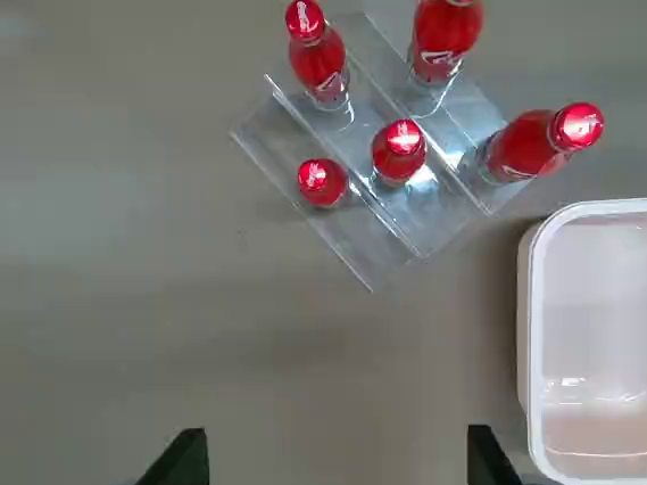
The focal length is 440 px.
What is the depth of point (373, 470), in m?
0.670
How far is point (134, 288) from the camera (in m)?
0.646
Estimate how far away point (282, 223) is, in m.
0.621
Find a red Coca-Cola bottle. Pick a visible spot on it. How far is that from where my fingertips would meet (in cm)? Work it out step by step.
Where the fingertips would meet: at (341, 429), depth: about 15.6 cm
Red Coca-Cola bottle: at (448, 25), depth: about 31.4 cm
Forward = object depth - fingertip depth = 31.4 - 15.6 = 15.8 cm
Right of the fingertips: about 6.8 cm
Down from the fingertips: about -23.4 cm
Straight-line distance = sqrt(forward^2 + right^2 + down^2) = sqrt(15.8^2 + 6.8^2 + (-23.4)^2) = 29.0 cm
